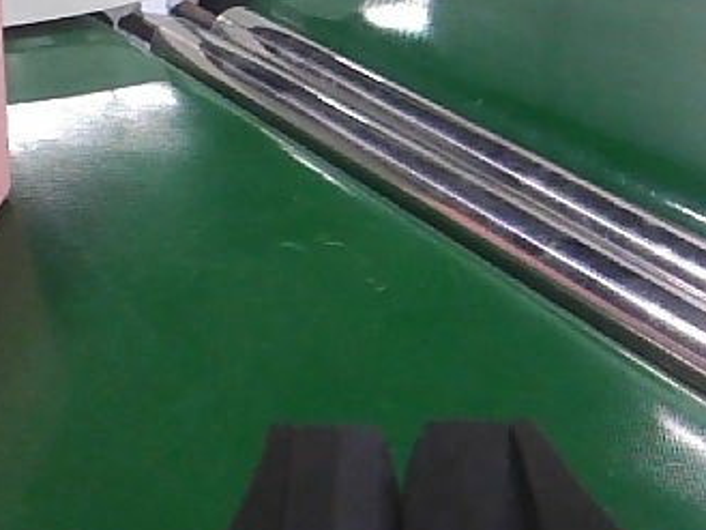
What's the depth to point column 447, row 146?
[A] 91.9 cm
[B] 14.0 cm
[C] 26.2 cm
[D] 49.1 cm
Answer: [D]
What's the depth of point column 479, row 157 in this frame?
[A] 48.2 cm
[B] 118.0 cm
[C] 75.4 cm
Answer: [A]
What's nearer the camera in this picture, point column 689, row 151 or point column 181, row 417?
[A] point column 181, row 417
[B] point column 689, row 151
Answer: [A]
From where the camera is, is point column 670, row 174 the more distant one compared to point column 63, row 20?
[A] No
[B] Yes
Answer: [A]
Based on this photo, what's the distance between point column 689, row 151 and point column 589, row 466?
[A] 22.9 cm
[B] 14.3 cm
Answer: [A]
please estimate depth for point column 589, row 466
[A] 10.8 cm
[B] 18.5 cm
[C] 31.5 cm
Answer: [C]
